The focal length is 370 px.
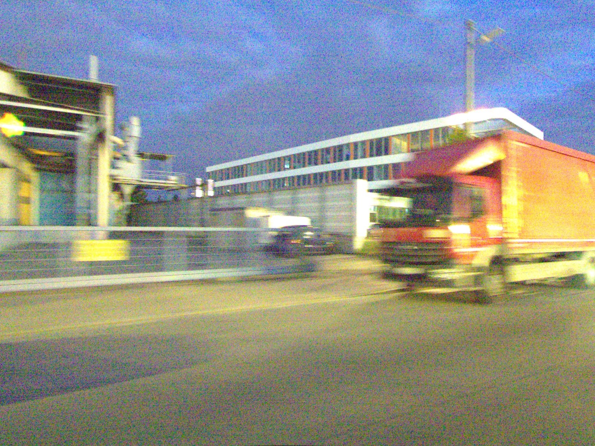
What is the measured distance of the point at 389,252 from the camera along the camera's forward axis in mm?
8444

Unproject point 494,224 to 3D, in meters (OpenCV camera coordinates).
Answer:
(4.20, 0.02, 7.93)

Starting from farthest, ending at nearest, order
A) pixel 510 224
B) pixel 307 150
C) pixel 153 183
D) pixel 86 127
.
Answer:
pixel 307 150, pixel 153 183, pixel 86 127, pixel 510 224

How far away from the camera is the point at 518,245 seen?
8.17 meters

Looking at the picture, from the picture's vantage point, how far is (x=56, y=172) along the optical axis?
2833 centimetres

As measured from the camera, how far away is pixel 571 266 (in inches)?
389

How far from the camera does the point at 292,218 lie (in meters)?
21.3

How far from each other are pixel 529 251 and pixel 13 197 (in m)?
27.1

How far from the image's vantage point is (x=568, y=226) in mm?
9565

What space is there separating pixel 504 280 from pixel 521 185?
2.05 metres

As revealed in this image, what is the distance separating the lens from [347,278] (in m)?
10.8

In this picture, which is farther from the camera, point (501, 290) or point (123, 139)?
point (123, 139)

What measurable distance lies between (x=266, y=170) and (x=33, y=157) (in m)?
50.5

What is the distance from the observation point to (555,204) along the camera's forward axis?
9193 mm

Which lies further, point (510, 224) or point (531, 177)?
point (531, 177)

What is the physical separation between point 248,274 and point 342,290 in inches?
108

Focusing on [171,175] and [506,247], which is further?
[171,175]

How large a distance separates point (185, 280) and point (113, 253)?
2193 mm

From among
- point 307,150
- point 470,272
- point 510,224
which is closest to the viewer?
point 470,272

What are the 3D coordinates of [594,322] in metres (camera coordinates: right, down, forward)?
(4.98, 1.60, 6.26)

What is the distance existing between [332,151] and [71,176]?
41.6 metres

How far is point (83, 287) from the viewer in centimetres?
838

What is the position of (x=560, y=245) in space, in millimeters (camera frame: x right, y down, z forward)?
(6549, 531, 9269)
